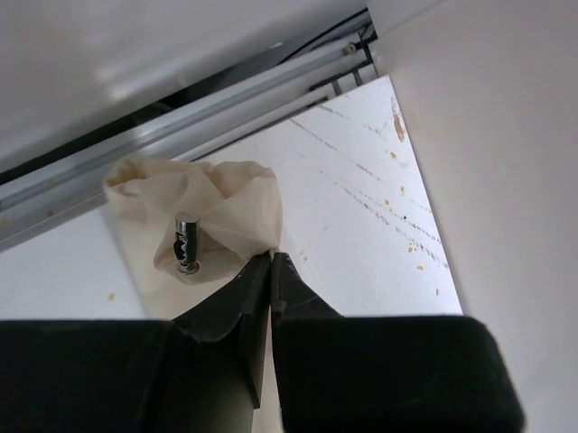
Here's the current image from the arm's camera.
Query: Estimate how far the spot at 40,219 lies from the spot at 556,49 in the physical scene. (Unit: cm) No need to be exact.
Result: 42 cm
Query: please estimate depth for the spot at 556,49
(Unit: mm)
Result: 239 mm
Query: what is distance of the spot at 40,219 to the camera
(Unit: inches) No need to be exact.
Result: 12 in
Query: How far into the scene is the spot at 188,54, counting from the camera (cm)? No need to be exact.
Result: 32 cm
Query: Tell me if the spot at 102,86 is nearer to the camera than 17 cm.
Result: no
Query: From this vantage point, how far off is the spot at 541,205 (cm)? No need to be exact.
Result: 30 cm
